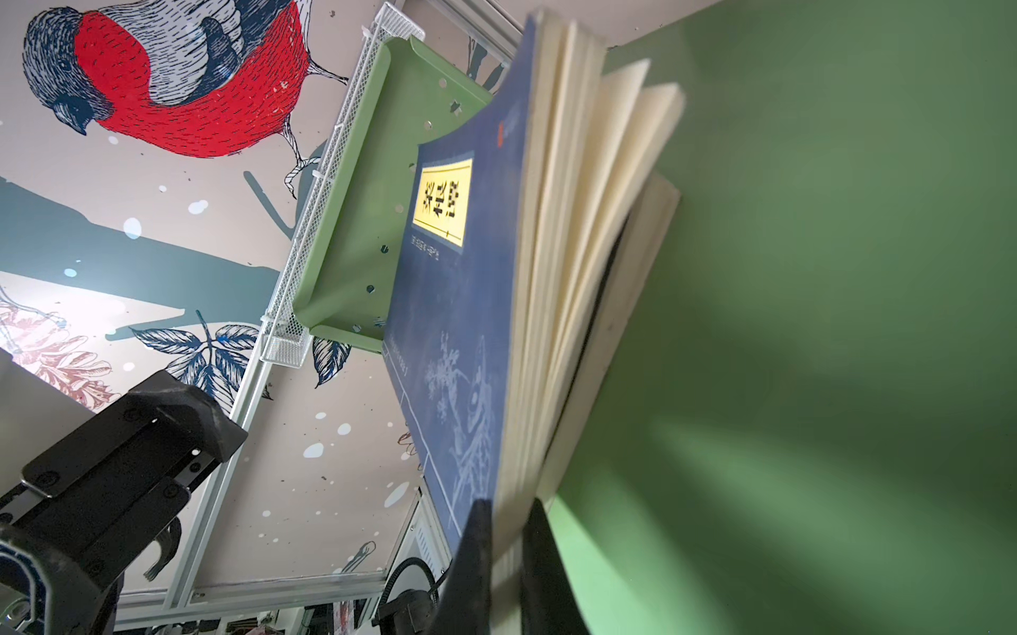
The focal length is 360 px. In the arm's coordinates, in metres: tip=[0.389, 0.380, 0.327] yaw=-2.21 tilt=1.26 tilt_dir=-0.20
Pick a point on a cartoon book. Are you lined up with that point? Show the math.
Cartoon book: at (527, 186)
Spot straight below the gripper: (590, 521)
Offset right in the image: about 0.048 m (as if seen from straight overhead; perspective puts the point's pixel left of the landing spot)
Offset up in the image: about 0.053 m
Image right, in the arm's axes = (cos(yaw), sin(yaw)) = (cos(-2.21), sin(-2.21)) = (-0.597, -0.803)
Image up, in the arm's axes = (-sin(yaw), cos(yaw)) = (0.803, -0.597)
Move = offset right * image right + offset up * image up = 0.048 * (-0.597, -0.803) + 0.053 * (0.803, -0.597) = (0.014, -0.070) m
Goal = tip + move = (0.389, 0.380) + (0.014, -0.070) = (0.403, 0.310) m
Length of the move = sqrt(0.014^2 + (-0.070)^2) = 0.071 m
Lined up (within 0.02 m)? 0.071 >= 0.02, so no
